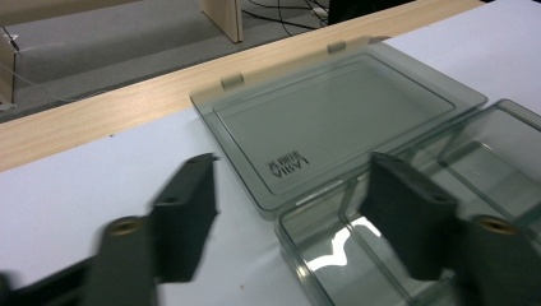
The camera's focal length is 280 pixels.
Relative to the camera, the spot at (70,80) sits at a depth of 1.41 m.
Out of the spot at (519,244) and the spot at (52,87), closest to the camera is the spot at (519,244).
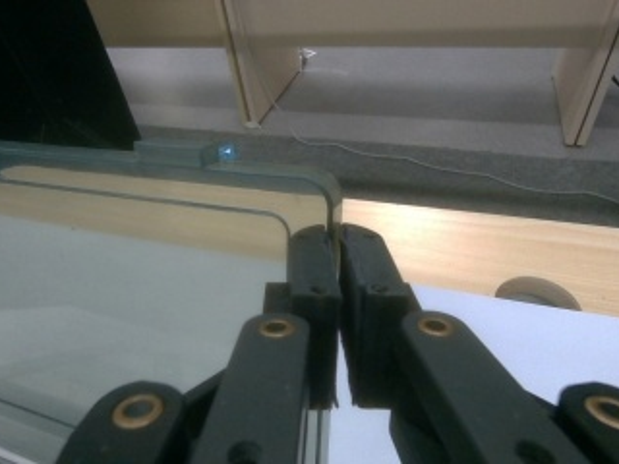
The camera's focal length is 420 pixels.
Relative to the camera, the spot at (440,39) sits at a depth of 1.38 m.
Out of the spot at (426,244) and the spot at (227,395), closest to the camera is the spot at (227,395).
